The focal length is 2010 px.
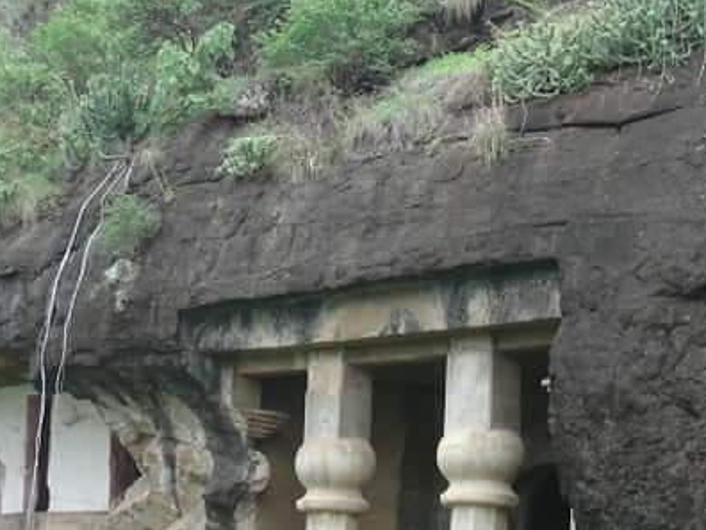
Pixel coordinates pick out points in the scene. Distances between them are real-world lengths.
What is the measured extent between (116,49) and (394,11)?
3.18m

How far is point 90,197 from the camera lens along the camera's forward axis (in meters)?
16.7

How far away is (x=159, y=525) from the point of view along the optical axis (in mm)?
16420

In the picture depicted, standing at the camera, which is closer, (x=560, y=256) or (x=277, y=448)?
(x=560, y=256)

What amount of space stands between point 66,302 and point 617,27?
5154mm

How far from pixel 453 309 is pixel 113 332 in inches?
121

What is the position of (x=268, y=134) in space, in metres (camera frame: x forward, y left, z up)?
(15.72, 0.66, 1.02)

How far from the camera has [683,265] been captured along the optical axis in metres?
12.4

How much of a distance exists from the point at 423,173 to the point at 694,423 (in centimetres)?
306

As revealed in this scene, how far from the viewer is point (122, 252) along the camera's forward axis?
15961 mm

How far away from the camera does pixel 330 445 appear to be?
1507cm

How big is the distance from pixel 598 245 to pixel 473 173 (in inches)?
51.8

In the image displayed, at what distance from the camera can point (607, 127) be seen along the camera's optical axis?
13455 millimetres

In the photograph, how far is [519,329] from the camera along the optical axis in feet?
46.3

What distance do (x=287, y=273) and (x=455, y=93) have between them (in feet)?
5.94

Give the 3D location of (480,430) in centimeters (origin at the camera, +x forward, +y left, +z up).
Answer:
(1420, -90, -117)

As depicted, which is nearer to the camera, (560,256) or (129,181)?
(560,256)

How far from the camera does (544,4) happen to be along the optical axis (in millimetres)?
15928

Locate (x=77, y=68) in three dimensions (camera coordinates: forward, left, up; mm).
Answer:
(19090, 2629, 1872)

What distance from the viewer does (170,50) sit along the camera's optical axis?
17.3 meters
